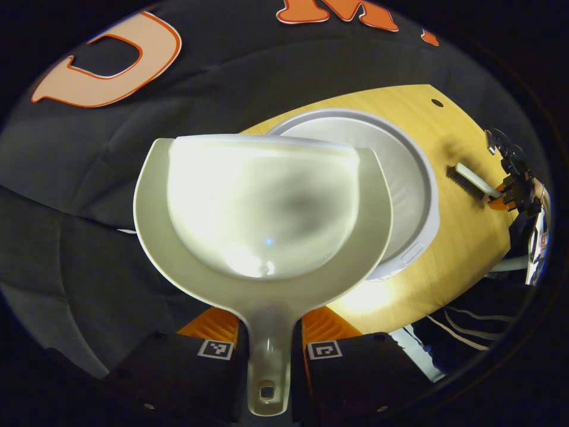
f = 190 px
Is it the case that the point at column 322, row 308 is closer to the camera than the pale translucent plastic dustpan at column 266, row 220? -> Yes
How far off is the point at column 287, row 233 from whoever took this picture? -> 15.0 centimeters
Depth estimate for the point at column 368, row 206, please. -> 15.6 centimeters
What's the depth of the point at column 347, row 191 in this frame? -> 16.4 centimeters
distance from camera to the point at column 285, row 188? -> 15.5 centimeters
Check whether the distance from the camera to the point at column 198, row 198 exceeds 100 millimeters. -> Yes
